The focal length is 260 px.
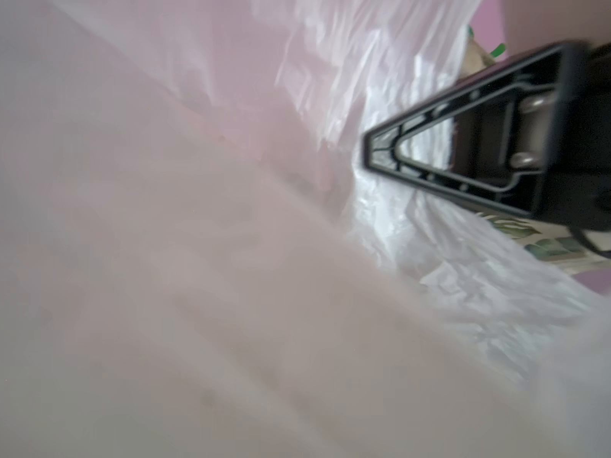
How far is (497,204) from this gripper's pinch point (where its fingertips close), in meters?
0.13

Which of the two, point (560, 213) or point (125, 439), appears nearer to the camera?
point (125, 439)

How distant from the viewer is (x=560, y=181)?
12.3cm

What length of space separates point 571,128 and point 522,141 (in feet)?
0.06

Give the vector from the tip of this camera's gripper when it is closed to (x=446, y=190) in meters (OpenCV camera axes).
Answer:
(0.079, -0.072, 0.042)

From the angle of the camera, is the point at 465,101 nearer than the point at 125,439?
No

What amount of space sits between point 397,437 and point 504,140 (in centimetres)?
12.8

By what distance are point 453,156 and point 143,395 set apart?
0.956 feet

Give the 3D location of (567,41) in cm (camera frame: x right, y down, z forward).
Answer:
(9.8, -6.7, 11.5)

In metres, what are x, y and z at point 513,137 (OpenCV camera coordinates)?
(0.095, -0.039, 0.134)

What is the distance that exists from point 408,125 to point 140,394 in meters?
0.28

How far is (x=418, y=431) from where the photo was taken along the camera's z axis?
2.75 inches

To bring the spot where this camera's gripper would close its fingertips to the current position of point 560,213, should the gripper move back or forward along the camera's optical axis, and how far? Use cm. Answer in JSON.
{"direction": "forward", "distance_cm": 3.1}

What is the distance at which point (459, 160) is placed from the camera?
14.9cm

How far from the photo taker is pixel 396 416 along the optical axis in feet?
0.27

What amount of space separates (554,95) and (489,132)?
2.3 centimetres

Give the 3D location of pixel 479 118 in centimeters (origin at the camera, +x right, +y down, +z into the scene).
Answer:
(8.4, -5.1, 14.0)

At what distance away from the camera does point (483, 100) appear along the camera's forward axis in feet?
0.41

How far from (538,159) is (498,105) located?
2.9 centimetres

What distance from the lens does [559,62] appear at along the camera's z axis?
0.12 m

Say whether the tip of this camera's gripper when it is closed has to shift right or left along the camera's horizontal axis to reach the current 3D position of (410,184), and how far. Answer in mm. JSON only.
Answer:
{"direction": "right", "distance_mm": 63}

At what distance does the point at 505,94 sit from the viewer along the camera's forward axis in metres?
0.13

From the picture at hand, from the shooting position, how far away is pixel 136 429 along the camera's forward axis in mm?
63

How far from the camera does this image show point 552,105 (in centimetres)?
12.1
